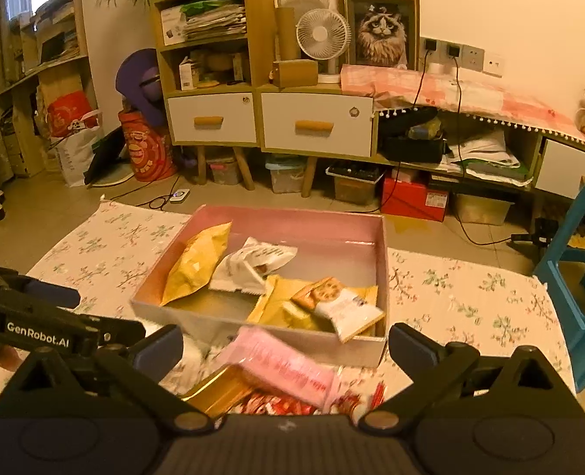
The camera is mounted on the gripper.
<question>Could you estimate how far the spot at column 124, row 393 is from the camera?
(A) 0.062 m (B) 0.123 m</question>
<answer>(A) 0.062 m</answer>
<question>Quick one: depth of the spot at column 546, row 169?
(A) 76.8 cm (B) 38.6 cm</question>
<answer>(A) 76.8 cm</answer>
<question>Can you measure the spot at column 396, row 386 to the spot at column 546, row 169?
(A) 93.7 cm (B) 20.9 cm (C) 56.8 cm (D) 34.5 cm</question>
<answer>(A) 93.7 cm</answer>
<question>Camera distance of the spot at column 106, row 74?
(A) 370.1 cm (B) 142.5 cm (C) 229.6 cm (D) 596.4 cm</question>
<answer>(B) 142.5 cm</answer>
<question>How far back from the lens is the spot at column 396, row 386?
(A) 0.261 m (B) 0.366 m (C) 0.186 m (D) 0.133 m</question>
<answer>(A) 0.261 m</answer>
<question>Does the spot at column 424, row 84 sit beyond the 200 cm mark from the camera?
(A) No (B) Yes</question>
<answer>(A) No</answer>
